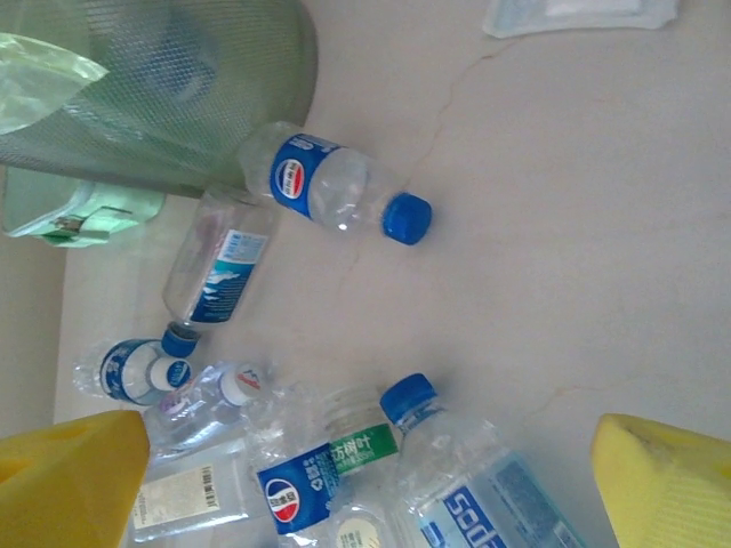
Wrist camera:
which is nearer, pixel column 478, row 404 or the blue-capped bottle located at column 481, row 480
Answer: the blue-capped bottle located at column 481, row 480
